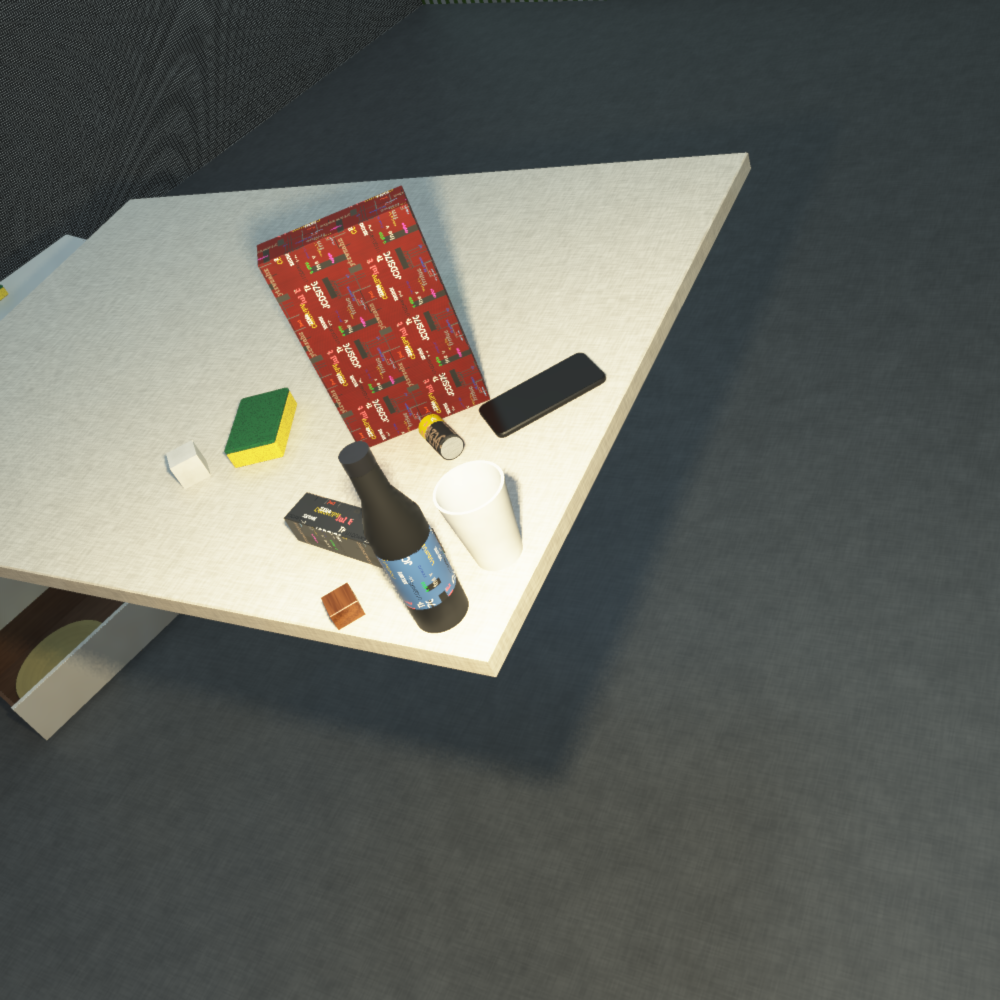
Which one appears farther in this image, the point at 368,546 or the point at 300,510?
the point at 300,510

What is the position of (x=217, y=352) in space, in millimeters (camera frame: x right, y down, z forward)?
(-440, -230, 1664)

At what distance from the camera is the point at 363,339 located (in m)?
1.260

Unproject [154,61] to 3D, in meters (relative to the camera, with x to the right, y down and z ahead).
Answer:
(-1.422, -1.805, 4.397)

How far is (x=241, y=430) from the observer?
4.678 ft

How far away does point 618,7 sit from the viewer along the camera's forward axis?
444.4 cm

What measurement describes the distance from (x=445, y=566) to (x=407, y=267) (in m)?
0.365

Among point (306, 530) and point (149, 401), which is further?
point (149, 401)

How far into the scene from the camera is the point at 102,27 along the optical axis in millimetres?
4209

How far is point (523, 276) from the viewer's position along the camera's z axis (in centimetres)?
153.3

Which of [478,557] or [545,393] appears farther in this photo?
[545,393]

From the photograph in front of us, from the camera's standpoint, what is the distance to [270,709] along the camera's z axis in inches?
90.18

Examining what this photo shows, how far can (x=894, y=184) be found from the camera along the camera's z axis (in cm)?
291.8

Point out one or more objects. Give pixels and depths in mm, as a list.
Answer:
- bottle [405,545]: 1013 mm
- box [374,317]: 1244 mm

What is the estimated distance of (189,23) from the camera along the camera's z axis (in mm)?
4458

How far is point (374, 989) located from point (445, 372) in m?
1.083

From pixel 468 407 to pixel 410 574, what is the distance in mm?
370

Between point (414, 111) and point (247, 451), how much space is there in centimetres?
332.6
